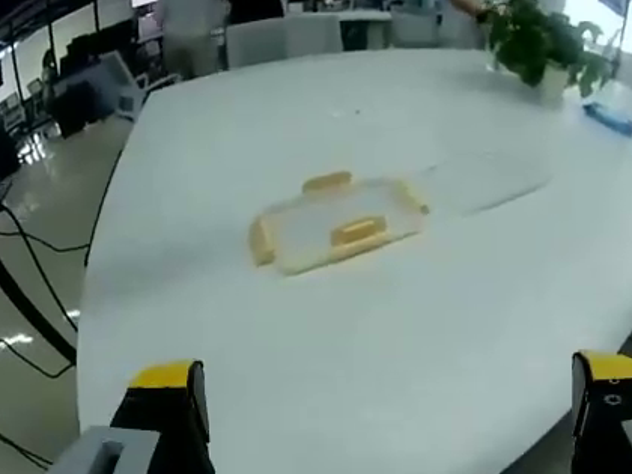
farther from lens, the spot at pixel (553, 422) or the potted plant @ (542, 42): potted plant @ (542, 42)
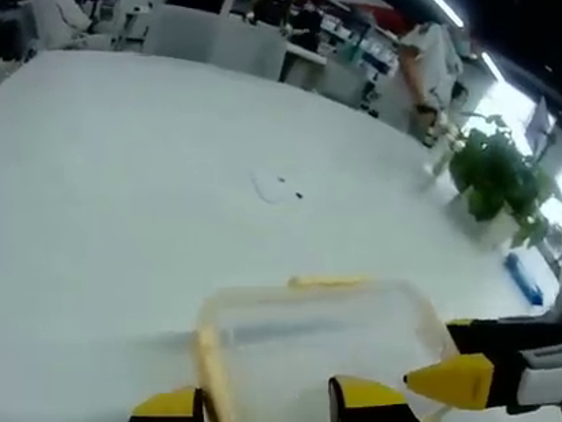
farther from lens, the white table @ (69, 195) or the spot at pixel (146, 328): white table @ (69, 195)
